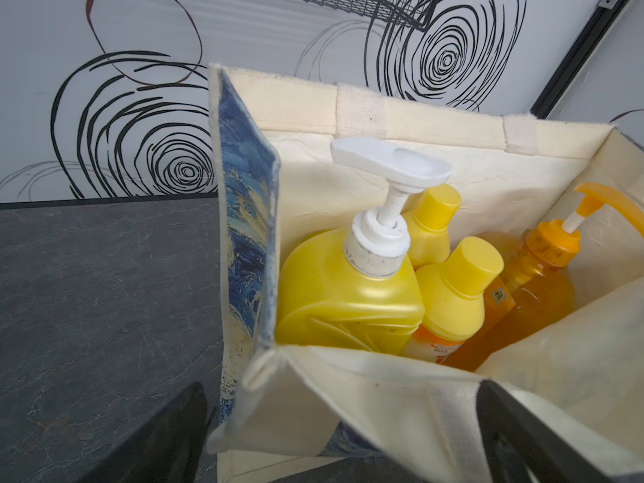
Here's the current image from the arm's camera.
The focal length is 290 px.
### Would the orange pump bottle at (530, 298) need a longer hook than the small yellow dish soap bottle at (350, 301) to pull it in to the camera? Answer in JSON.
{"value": "yes"}

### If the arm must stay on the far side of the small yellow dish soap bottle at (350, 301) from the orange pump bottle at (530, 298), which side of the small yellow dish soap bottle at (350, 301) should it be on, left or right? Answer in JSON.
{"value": "left"}

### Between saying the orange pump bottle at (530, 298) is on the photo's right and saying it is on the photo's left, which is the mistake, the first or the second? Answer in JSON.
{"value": "the second"}

